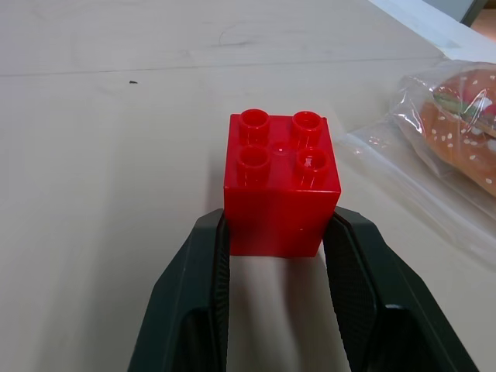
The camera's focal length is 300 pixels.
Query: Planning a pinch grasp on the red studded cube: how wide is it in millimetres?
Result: ~30 mm
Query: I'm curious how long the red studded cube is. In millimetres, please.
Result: ~45 mm
